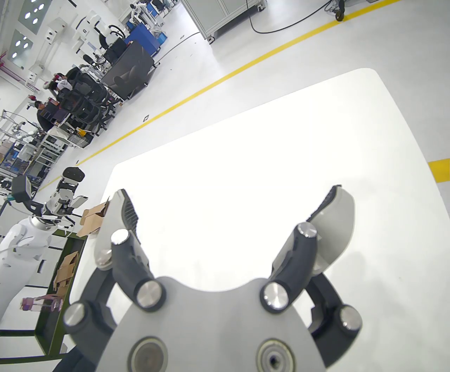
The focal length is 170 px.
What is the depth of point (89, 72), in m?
2.897
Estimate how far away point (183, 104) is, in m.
2.184
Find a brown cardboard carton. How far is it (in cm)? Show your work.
Location: (64, 273)
Edge pixels: (56, 294), (73, 252)
Span in the image = sqrt((73 - 56)**2 + (294 - 252)**2) = 45 px
Physical span ~ 23.4 cm
Depth = focal length * physical span / span in the image = 170 * 23.4 / 45 = 88.4 cm
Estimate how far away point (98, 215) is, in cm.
67.5
